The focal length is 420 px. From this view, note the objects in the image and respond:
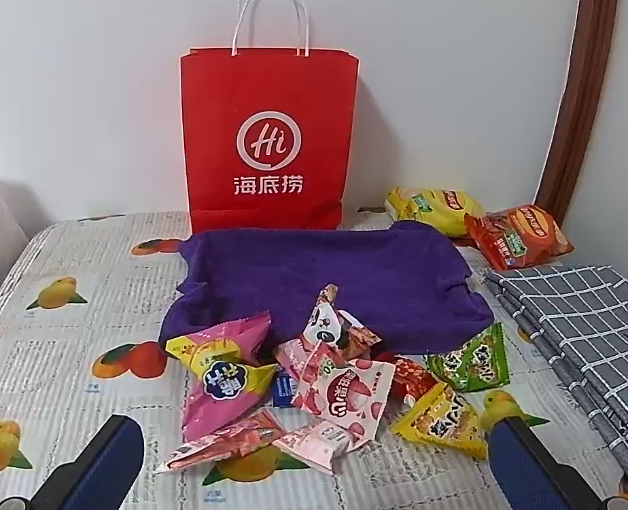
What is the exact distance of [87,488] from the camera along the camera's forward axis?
0.230ft

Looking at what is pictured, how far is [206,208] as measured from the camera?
22.86 inches

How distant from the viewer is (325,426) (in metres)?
0.324

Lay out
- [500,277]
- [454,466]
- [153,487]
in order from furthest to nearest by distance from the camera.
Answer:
[500,277] > [454,466] > [153,487]

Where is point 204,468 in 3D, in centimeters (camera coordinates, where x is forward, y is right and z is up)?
(29.3, -8.8, -16.8)

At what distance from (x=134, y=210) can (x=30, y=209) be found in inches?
8.04

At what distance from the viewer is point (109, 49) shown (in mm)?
522

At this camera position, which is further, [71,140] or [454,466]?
[71,140]

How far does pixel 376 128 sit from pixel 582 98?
16.85 inches

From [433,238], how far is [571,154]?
0.421 metres

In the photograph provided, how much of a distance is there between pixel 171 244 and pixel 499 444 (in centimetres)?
56.6

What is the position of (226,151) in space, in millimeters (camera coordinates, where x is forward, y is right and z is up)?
(536, -115, 138)

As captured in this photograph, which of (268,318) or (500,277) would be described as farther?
(500,277)

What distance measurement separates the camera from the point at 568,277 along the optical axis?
54.2cm

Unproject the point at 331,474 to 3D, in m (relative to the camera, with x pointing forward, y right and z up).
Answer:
(0.291, 0.013, -0.169)

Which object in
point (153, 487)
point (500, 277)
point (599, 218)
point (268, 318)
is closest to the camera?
point (153, 487)

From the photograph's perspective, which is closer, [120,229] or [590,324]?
[590,324]

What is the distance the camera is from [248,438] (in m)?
0.308

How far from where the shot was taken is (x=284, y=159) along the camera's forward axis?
21.85 inches

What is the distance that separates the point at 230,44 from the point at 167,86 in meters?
0.114

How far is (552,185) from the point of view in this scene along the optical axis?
76.2 cm

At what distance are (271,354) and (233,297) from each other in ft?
0.379

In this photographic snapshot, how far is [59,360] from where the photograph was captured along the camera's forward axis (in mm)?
377
